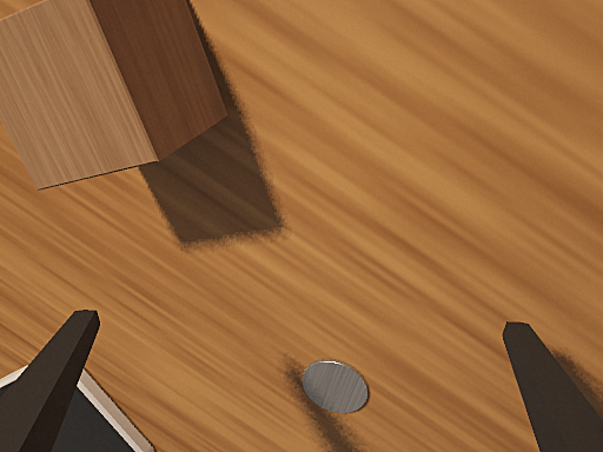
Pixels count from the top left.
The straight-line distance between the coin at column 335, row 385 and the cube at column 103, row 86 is five inches.
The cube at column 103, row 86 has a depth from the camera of five inches.
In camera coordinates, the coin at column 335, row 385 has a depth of eight inches.
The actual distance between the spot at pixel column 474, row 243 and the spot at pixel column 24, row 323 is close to eight inches.
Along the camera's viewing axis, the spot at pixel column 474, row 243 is six inches out.
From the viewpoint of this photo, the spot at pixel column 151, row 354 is nine inches away.
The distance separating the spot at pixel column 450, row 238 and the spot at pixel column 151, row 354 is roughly five inches.
